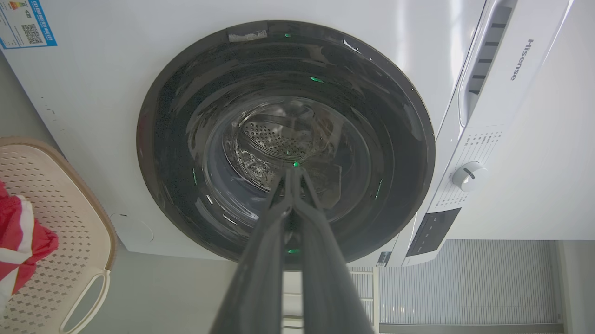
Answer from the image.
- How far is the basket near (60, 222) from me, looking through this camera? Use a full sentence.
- Seen from the camera, the basket near (60, 222) lies at a depth of 15.4 in.
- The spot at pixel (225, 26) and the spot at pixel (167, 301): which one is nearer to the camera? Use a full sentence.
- Looking at the spot at pixel (225, 26) and the spot at pixel (167, 301), what sits nearer the lens is the spot at pixel (225, 26).
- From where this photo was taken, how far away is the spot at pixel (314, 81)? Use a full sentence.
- The distance between the lens and the spot at pixel (314, 81) is 12.4 in.
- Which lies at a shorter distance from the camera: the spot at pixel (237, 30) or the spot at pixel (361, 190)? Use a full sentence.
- When the spot at pixel (237, 30) and the spot at pixel (361, 190) are compared by distance to the camera, the closer is the spot at pixel (237, 30).
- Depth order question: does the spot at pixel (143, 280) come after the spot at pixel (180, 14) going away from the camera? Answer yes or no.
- Yes.
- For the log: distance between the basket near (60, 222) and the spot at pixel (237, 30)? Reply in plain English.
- Straight-line distance, the basket near (60, 222) to the spot at pixel (237, 30): 18.2 in.
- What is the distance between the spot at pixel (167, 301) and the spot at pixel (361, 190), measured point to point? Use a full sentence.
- The spot at pixel (361, 190) lies at a distance from the spot at pixel (167, 301) of about 32.1 in.
